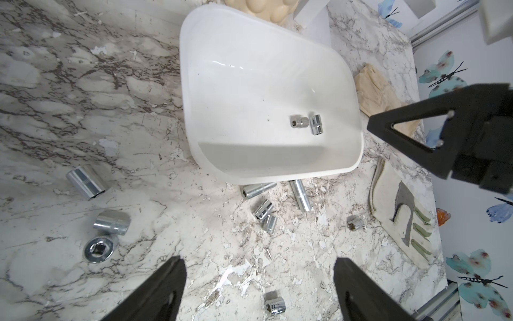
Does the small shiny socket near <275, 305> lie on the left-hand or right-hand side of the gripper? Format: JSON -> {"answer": "right"}
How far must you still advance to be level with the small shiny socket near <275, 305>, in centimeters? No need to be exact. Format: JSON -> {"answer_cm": 6}
